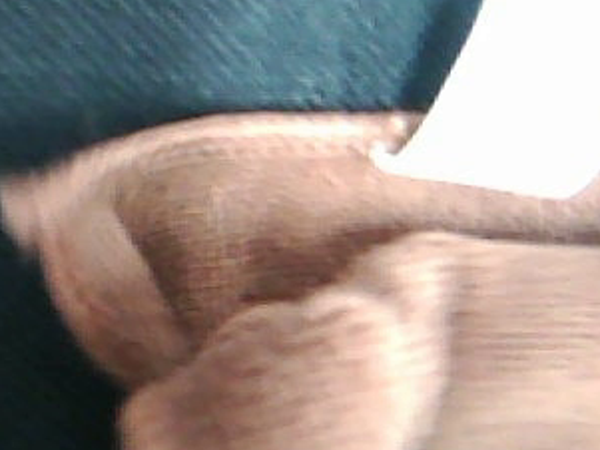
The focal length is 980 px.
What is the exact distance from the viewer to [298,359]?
9.5cm

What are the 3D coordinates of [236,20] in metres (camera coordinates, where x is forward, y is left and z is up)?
(0.123, 0.008, 0.025)

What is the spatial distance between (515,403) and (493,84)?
0.042 metres

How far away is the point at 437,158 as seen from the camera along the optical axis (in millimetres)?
128

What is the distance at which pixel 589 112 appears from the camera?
5.47 inches

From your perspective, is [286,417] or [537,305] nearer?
[286,417]

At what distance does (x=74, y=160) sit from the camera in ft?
0.371

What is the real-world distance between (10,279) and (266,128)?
3.5 cm

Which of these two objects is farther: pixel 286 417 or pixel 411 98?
pixel 411 98

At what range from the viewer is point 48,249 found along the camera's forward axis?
10.9cm

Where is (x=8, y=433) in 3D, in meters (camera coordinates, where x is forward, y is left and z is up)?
(0.115, 0.035, -0.025)

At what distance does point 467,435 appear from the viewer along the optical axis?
0.387 feet

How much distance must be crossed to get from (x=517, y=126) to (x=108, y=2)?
2.20 inches

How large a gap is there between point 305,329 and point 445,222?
37 mm

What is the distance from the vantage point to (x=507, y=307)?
124 millimetres

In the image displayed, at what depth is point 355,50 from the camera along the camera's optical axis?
0.131 meters

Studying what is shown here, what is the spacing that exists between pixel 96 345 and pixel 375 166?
0.041m

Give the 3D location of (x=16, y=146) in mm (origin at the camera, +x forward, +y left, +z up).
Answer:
(113, 33, 9)

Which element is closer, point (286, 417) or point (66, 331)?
point (286, 417)

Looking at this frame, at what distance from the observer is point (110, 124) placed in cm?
11.7
